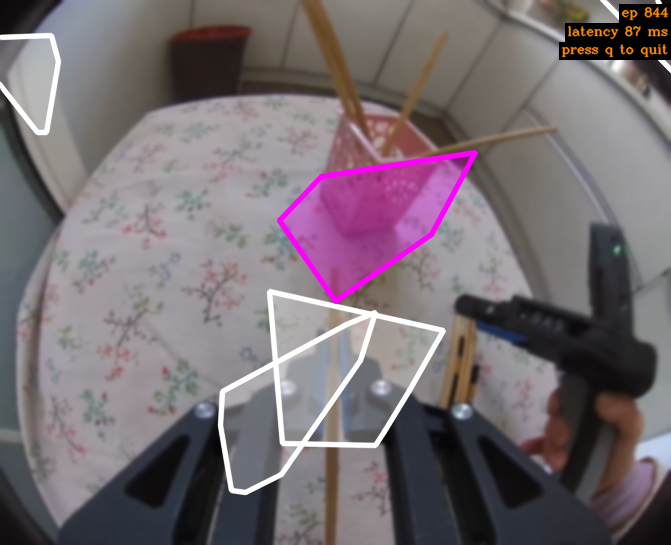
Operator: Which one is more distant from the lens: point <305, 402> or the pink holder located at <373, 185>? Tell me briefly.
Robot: The pink holder located at <373, 185> is the farther one.
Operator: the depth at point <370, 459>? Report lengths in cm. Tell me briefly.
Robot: It's 16.6 cm away.
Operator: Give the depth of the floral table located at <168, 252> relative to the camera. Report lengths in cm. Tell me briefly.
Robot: I'd estimate 19.7 cm.
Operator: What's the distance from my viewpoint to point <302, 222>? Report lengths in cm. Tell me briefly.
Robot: About 25.0 cm from the camera.
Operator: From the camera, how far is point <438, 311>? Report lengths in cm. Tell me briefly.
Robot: It's 24.6 cm away.
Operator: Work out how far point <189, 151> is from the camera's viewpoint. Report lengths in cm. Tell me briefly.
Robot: It's 25.4 cm away.
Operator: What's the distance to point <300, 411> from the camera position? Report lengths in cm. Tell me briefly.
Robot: About 7.0 cm from the camera.
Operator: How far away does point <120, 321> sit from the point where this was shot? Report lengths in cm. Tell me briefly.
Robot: Close to 15.7 cm.
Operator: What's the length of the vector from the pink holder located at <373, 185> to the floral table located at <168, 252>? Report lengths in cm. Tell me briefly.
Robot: That's roughly 18.7 cm.
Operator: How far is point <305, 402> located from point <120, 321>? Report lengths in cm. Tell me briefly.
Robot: Best guess: 18.9 cm.
